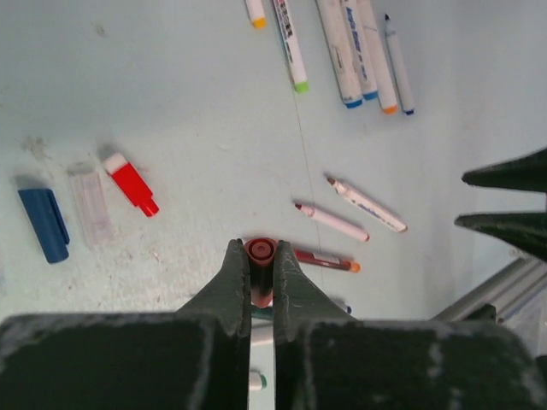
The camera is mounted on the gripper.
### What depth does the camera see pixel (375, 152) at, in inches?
12.8 in

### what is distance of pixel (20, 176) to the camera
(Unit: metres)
0.185 m

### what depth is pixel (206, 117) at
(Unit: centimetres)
23.4 cm

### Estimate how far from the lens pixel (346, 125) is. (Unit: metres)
0.302 m

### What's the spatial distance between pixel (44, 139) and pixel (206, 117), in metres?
0.092 m

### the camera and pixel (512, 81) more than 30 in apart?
nope

